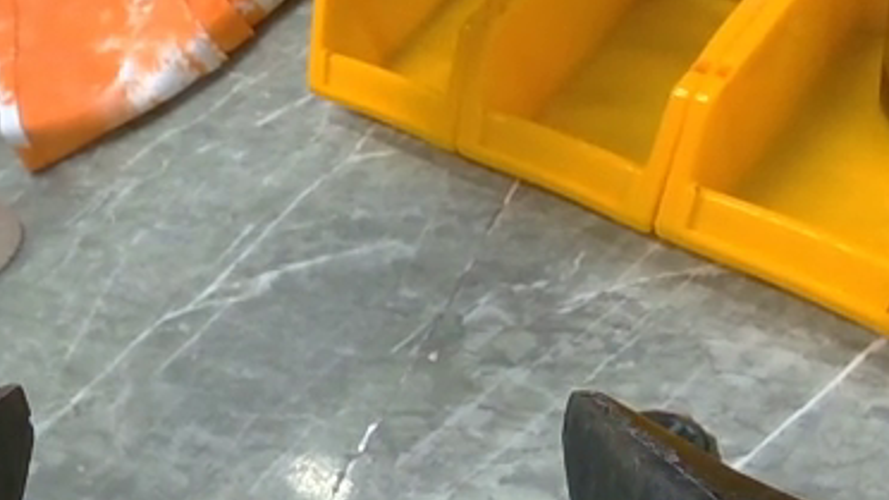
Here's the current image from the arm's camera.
The approach-axis offset between the TCP and the yellow plastic compartment tray at 589,44 is 37.5 centimeters.
The yellow plastic compartment tray at 589,44 lies to the gripper's right.
